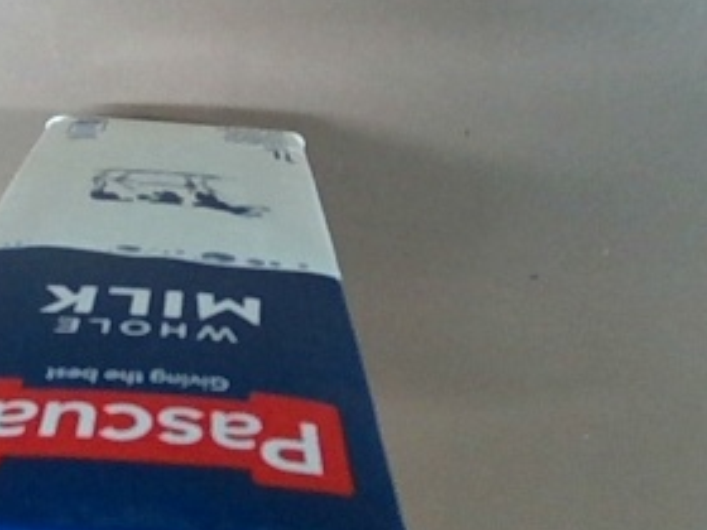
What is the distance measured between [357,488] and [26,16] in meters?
0.232

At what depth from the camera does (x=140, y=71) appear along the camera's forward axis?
0.311m

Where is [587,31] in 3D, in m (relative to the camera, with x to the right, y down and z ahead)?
(0.075, -0.077, 0.336)

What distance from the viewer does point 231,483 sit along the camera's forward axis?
0.383ft

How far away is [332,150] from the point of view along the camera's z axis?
33.3 centimetres

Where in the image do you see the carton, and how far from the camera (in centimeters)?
(137,387), 13.1 centimeters

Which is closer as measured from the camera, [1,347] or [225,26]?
[1,347]

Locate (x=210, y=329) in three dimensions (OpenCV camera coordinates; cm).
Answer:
(-2.2, 1.0, 15.0)

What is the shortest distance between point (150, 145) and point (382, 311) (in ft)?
0.463

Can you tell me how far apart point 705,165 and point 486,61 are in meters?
0.088

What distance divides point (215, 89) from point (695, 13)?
0.160 m

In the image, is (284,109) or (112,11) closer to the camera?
(112,11)

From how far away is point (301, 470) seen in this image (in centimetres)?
12.2

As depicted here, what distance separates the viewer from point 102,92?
0.311 meters

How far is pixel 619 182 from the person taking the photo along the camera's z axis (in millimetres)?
356

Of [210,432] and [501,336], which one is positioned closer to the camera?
[210,432]

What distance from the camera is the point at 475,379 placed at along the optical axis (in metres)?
0.371

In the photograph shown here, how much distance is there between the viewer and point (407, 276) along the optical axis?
1.158ft
